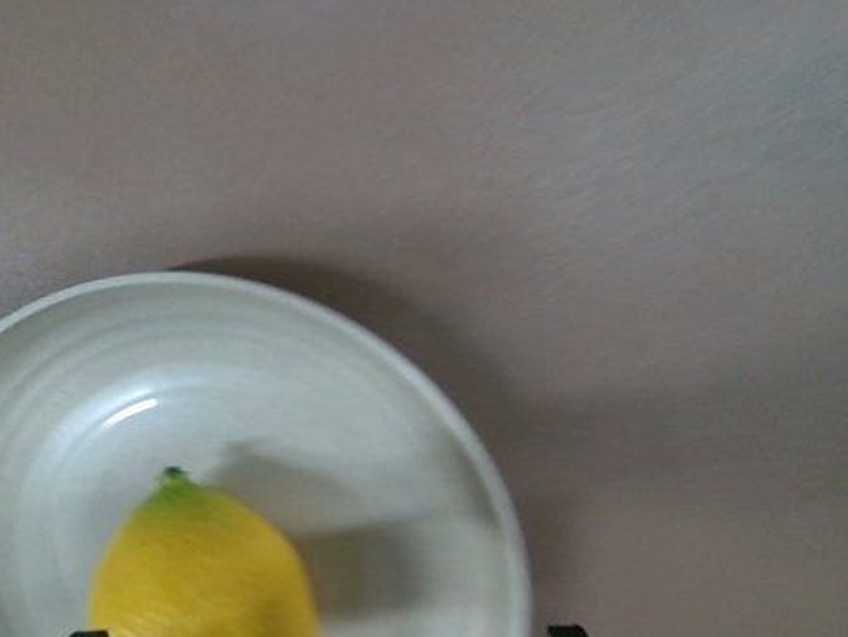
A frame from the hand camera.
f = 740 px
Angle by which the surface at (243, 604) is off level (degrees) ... 46°
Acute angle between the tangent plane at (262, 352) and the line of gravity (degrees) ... 70°
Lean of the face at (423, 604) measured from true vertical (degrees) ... 80°
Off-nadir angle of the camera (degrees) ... 8°
